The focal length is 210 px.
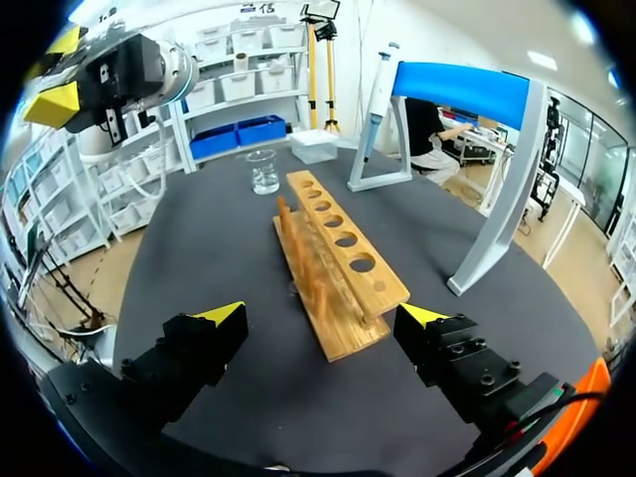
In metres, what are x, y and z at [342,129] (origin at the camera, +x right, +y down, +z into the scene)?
(0.252, -1.263, 2.373)

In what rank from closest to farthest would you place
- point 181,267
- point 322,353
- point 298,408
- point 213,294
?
1. point 298,408
2. point 322,353
3. point 213,294
4. point 181,267

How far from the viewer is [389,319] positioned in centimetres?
20.9

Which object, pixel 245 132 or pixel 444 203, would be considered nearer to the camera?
pixel 444 203

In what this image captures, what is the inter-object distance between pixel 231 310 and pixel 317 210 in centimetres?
17.1

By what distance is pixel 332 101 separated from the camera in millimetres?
1746

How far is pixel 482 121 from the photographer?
158.0cm

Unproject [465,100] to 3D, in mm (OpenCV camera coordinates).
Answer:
(176, -160, 174)

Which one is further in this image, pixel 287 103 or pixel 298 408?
pixel 287 103

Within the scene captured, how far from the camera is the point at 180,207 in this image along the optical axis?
16.85 inches

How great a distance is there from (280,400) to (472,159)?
3.715m

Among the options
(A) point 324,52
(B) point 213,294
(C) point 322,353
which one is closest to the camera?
(C) point 322,353

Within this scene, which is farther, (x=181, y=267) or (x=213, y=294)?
(x=181, y=267)

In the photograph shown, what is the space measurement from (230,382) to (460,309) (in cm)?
27.1

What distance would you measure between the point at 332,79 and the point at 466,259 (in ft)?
6.784

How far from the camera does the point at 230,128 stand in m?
1.777

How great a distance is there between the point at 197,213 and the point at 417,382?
48.1 centimetres

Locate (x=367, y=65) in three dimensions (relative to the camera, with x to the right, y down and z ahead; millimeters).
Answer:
(552, -2036, 1920)

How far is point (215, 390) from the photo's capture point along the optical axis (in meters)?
0.146

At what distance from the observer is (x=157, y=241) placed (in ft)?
1.080

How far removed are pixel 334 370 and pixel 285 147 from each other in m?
0.695

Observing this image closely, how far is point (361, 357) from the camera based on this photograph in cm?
17.8

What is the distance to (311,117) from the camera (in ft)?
5.312
